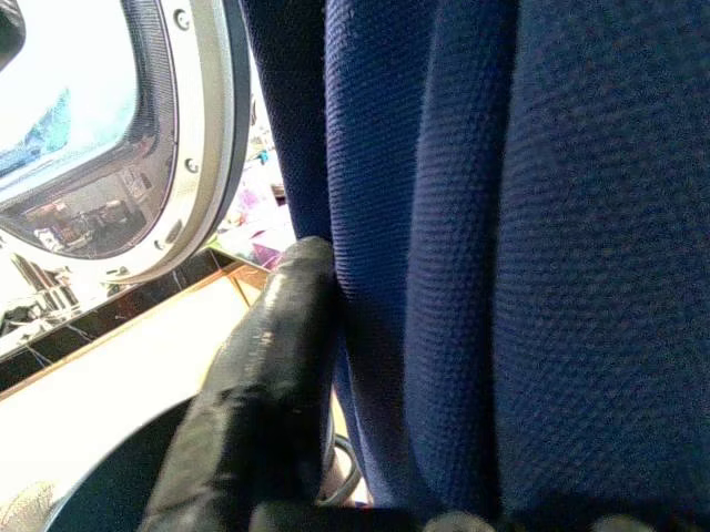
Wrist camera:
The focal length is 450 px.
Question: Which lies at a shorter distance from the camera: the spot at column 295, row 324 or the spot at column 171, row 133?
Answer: Pretty sure it's the spot at column 295, row 324.

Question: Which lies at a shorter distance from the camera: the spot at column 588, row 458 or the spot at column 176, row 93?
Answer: Pretty sure it's the spot at column 588, row 458.

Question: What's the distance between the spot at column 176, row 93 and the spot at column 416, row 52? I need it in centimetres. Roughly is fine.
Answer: They're about 23 centimeters apart.

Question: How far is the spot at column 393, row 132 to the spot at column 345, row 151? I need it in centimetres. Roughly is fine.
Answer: Just about 1 centimeter.

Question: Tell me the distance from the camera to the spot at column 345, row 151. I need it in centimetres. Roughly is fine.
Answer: Maybe 7 centimeters.

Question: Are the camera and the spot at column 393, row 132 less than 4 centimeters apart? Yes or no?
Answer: No

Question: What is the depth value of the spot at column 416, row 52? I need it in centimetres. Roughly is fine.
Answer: 6 centimeters from the camera.

